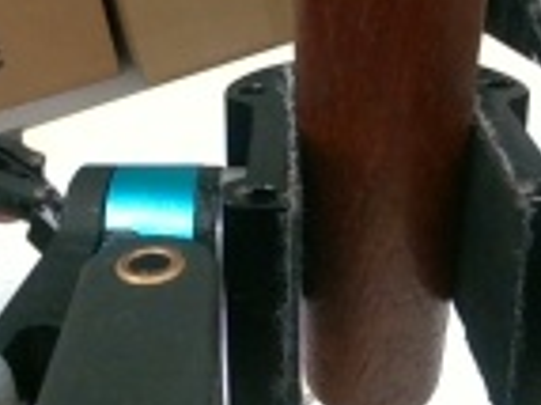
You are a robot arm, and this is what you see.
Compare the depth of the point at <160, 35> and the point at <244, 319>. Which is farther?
the point at <160, 35>
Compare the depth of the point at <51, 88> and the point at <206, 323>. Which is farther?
the point at <51, 88>
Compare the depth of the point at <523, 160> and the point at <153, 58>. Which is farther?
the point at <153, 58>
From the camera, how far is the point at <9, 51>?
203 centimetres
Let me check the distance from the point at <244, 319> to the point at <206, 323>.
2 centimetres
